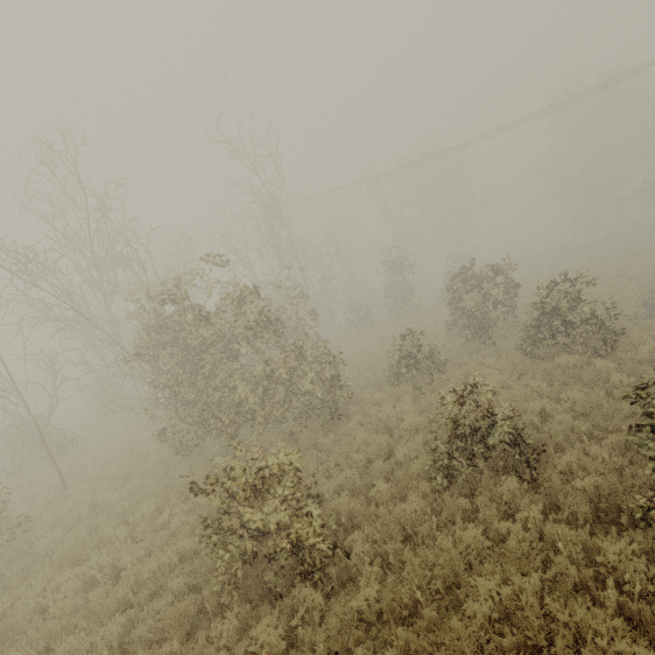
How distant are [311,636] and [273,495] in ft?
6.62

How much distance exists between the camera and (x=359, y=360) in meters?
18.3

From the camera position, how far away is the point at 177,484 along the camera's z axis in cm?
1172

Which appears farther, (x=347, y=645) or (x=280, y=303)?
(x=280, y=303)

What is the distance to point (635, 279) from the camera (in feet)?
58.4

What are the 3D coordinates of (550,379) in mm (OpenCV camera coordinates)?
(6754, 1556, 11116)

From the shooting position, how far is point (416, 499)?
291 inches

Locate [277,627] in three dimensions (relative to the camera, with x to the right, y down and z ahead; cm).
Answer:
(-78, 479, 620)

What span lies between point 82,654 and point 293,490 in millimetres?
4512

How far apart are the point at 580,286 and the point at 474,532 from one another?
9.23 metres

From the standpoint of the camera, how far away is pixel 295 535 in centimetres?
630

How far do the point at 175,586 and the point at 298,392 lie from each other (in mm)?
6535

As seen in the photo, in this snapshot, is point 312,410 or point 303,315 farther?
point 303,315

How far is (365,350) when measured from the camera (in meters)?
19.2

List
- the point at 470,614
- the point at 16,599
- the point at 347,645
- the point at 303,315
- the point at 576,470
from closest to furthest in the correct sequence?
the point at 470,614, the point at 347,645, the point at 576,470, the point at 16,599, the point at 303,315

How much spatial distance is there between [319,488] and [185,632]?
137 inches

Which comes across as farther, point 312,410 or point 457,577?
point 312,410

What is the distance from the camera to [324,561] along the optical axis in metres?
6.45

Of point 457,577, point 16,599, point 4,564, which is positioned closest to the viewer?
point 457,577

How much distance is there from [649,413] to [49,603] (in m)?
11.1

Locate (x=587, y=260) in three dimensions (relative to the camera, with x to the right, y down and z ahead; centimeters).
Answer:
(1892, -487, 2626)

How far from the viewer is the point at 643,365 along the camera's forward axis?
1010 centimetres
